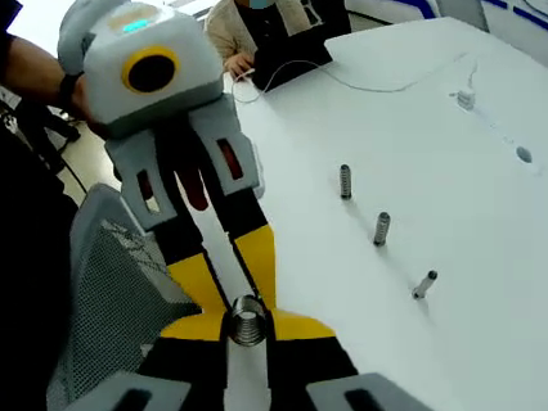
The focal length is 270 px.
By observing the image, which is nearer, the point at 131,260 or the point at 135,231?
the point at 131,260

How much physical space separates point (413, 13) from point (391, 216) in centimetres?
291.2

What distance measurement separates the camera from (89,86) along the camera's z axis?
0.314ft

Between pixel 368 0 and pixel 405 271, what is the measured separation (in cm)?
356.5

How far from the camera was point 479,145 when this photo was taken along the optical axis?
0.370 metres

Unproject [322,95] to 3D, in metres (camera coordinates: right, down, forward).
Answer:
(0.110, -0.239, 0.556)

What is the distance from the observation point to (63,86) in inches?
7.10

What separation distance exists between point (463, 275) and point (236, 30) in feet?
3.181

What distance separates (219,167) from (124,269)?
24.8 centimetres

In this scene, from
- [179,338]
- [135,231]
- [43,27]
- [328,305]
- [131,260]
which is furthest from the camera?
[43,27]

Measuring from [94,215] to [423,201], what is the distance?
0.438m

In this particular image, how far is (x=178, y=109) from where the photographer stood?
0.462 ft

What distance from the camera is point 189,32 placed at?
9.9 cm

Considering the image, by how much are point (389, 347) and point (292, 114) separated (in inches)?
17.86

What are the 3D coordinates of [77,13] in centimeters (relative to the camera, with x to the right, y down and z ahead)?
(-9.8, -9.7, 8.4)

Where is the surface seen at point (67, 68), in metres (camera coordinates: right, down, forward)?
(-0.110, -0.072, 0.100)

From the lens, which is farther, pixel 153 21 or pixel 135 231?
pixel 135 231

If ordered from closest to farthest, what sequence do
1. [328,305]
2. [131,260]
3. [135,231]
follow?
[328,305] → [131,260] → [135,231]

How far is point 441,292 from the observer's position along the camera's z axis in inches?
10.40

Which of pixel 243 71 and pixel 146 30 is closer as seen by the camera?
pixel 146 30

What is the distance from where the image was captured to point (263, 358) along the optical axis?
0.270 m

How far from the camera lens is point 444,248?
0.295m

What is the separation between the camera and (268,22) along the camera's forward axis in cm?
80.2
